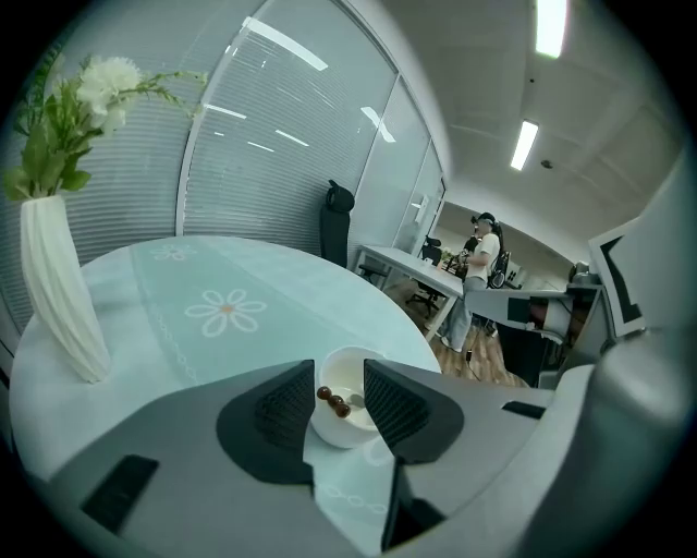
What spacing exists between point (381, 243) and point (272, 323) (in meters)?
1.832

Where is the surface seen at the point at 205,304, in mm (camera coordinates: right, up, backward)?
(-281, -50, -267)

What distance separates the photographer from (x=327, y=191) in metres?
1.000

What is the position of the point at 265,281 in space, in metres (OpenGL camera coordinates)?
(-0.223, -0.006, -0.425)

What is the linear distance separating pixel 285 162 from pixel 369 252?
1.058 metres

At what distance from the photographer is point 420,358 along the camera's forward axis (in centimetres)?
34.3

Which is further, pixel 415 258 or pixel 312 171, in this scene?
pixel 415 258

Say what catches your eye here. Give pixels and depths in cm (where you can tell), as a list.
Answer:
- vase (60, 295)
- spoon (334, 402): 10.5 cm
- cup (345, 428)

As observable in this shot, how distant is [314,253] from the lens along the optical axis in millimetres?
1179

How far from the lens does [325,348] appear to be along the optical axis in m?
0.291

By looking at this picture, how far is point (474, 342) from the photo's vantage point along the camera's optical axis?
6.951ft

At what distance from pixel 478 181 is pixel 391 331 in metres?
4.535

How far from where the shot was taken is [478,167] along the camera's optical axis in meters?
2.764

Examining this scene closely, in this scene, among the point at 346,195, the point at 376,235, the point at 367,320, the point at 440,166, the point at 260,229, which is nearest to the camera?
the point at 367,320

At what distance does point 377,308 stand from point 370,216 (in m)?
1.239

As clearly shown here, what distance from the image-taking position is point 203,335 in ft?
0.688

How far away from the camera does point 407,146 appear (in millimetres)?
1394
